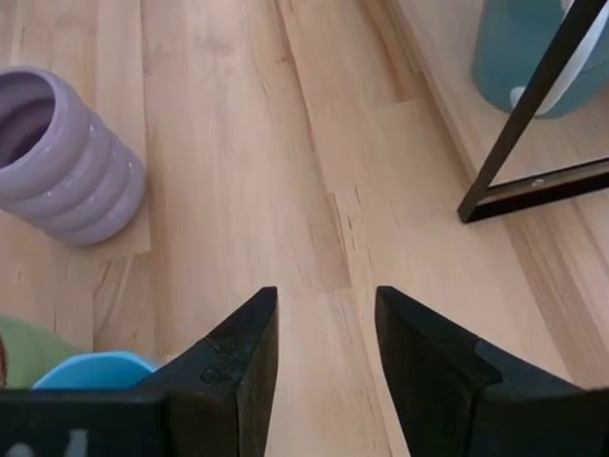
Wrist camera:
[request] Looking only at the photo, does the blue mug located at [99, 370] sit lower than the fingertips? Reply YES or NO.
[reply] YES.
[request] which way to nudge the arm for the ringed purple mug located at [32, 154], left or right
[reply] In the photo, the ringed purple mug located at [32, 154] is found to the left of the gripper.
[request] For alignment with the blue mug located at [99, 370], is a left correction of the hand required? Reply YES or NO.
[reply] YES
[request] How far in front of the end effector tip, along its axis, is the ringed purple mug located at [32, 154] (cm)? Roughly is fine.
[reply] Looking down the gripper's axis, the fingertips are behind the ringed purple mug located at [32, 154] by 13 cm.
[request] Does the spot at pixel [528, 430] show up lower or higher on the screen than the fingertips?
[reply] In the picture, the spot at pixel [528, 430] appears lower than the fingertips.
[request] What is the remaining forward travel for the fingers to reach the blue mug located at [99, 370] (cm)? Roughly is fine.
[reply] Projected onto the approach axis, the distance from the fingertips to the blue mug located at [99, 370] comes to 6 cm.
